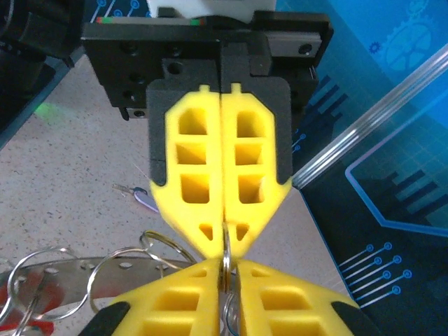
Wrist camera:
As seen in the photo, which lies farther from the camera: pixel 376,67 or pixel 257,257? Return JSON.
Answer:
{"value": "pixel 376,67"}
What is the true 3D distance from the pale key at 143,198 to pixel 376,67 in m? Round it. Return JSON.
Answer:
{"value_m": 0.72}
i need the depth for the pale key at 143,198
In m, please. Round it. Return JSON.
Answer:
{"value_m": 0.38}
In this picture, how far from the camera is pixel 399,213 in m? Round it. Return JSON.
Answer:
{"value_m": 0.67}
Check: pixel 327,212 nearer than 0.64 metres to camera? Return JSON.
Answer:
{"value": false}
